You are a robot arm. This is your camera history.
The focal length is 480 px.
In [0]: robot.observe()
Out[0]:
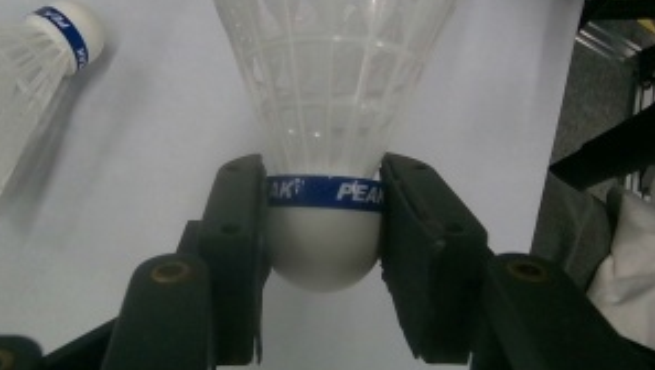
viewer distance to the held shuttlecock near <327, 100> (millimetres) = 80
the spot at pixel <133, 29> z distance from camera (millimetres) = 197
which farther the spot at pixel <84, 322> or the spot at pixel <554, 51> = spot at pixel <554, 51>
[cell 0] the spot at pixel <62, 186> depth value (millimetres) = 175
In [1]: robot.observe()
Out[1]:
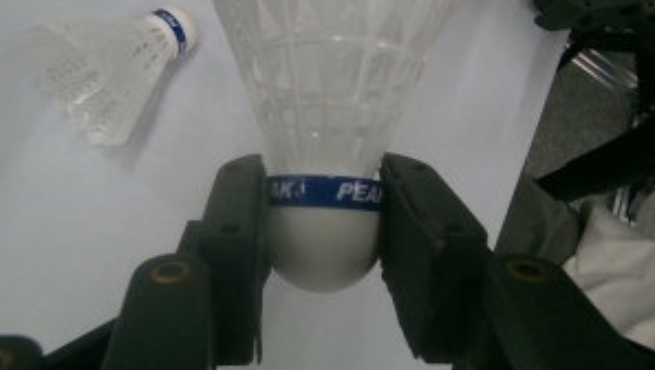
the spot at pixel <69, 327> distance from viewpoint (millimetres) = 213
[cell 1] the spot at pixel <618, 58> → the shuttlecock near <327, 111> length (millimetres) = 1578
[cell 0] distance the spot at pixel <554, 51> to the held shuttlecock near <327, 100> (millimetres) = 255
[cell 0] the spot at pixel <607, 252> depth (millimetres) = 411
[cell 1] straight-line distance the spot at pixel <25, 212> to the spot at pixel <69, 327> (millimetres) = 58
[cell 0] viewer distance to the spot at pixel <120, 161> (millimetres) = 185
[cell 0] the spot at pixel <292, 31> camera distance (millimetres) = 78
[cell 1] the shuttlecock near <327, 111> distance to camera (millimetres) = 82
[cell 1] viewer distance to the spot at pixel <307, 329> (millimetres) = 261
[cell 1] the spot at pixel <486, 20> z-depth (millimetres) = 348
